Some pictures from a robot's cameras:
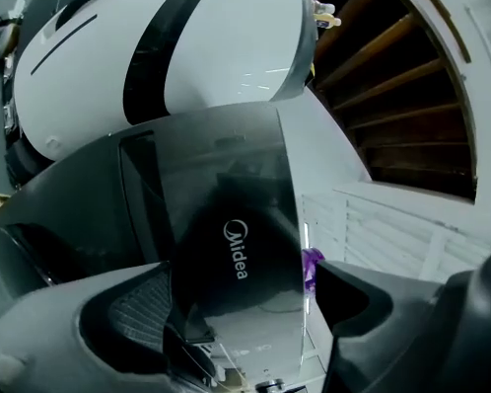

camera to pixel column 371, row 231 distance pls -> 185.3 centimeters
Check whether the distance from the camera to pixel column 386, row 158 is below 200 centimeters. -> yes
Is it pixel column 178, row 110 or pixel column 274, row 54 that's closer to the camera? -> pixel column 274, row 54
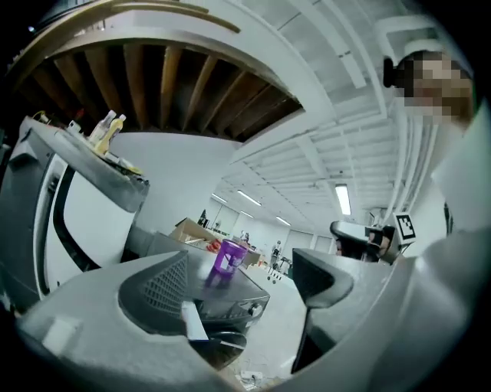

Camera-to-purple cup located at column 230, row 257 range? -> 58.4 centimeters
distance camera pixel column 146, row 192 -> 105.6 centimeters
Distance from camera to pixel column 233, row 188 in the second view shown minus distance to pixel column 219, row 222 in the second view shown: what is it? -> -231.3 centimeters
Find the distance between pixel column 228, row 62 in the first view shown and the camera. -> 22.8 centimeters
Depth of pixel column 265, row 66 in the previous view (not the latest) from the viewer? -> 25.0 centimeters
